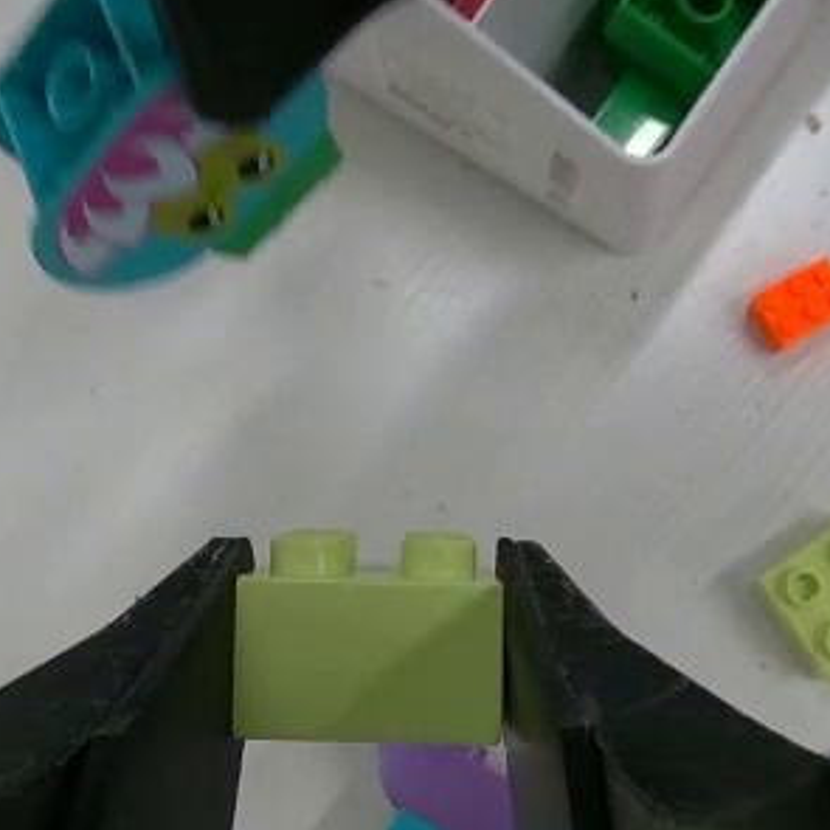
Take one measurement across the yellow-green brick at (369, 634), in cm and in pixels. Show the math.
Physical size ≈ 2.0 cm
Edge pixels: (366, 742), (371, 573)
Apparent size = √((371 − 366)² + (742 − 573)²) = 169 px
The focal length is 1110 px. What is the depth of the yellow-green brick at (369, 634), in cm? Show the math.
Depth = focal length × physical size / apparent size = 1110 × 2.0 / 169 = 13.1 cm
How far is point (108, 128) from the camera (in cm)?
17.8
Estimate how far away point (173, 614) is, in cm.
11.3
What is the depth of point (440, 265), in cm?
32.3
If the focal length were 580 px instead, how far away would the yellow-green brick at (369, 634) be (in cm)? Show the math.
Depth = focal length × physical size / apparent size = 580 × 2.0 / 169 = 6.9 cm
